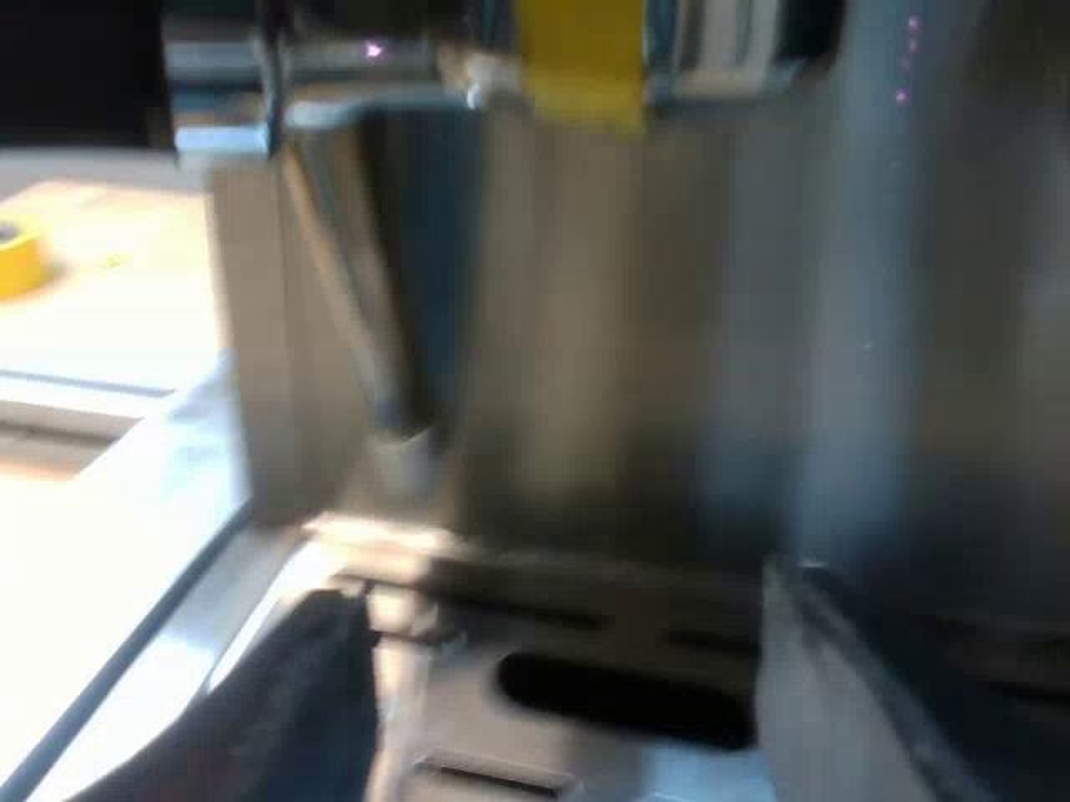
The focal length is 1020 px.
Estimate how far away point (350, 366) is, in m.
0.247
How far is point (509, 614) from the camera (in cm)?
23.2
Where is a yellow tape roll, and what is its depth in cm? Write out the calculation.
Pixel: (17, 259)
Edges: (25, 231), (25, 293)
Size in pixels = 293 - 231 = 62 px
True size ≈ 3.0 cm
Depth = focal length × true size / size in pixels = 1020 × 3.0 / 62 = 49.4 cm
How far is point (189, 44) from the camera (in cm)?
12.7
